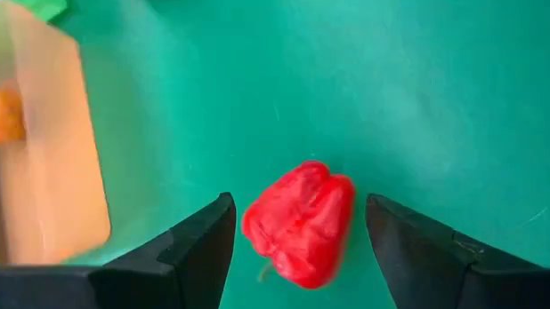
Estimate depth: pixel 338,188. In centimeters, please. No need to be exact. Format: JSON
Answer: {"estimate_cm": 18}
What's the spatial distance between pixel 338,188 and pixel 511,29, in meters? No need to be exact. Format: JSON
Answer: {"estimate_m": 0.15}
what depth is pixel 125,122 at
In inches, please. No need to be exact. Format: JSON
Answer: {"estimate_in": 12}
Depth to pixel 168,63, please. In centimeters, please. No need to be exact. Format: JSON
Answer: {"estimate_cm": 28}
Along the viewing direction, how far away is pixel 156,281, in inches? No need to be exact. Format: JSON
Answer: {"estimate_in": 2}
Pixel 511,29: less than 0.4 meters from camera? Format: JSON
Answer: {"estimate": true}
